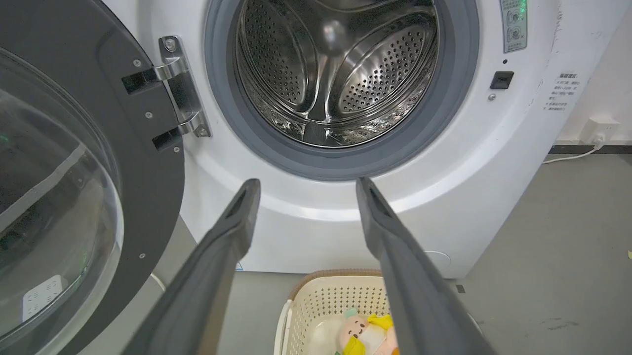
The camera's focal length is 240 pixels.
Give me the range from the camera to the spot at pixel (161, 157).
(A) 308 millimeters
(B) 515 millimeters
A
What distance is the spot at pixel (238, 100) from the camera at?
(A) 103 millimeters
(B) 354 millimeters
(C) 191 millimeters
B
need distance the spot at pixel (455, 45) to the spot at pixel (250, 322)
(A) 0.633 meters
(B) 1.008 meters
A
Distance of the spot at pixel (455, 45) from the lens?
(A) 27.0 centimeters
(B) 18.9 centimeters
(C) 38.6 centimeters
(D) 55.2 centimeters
A
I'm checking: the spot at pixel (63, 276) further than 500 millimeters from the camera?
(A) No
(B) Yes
A
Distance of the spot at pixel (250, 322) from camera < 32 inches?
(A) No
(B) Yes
B
